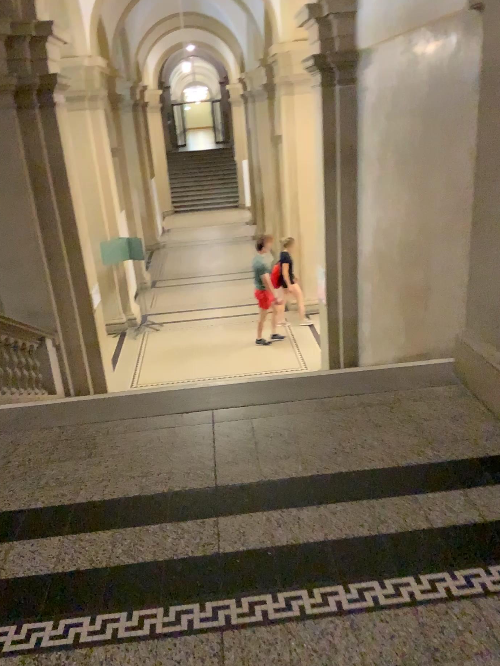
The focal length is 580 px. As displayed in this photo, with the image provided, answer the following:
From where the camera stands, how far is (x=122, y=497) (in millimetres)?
2476

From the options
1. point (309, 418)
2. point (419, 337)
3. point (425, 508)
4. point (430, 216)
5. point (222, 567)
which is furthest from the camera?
point (419, 337)

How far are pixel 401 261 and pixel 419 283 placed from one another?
0.82 ft

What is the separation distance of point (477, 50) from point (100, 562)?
3612 millimetres

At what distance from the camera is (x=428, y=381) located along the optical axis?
3263 millimetres

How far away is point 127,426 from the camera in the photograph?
120 inches

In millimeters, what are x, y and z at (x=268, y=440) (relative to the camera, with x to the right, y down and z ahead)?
(90, 527, 2834)

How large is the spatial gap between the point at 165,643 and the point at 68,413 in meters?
1.68

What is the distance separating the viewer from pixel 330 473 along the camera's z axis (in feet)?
8.34

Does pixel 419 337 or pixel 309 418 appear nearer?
pixel 309 418

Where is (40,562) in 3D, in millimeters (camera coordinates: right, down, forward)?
(-776, 852, 2153)

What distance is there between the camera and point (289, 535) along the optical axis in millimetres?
2180

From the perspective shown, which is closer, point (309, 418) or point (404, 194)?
point (309, 418)

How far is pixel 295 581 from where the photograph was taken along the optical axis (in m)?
1.96

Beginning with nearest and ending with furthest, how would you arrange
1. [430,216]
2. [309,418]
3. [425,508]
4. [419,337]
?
[425,508] → [309,418] → [430,216] → [419,337]

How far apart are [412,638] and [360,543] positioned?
1.36 ft

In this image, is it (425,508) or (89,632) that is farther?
(425,508)

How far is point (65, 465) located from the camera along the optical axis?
2.74 metres

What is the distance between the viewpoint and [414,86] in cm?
419

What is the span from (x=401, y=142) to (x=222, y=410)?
2.67 m

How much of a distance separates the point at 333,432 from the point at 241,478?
1.84 feet

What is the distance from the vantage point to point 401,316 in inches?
194

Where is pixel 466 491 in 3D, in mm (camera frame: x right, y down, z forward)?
(874, 643, 2344)
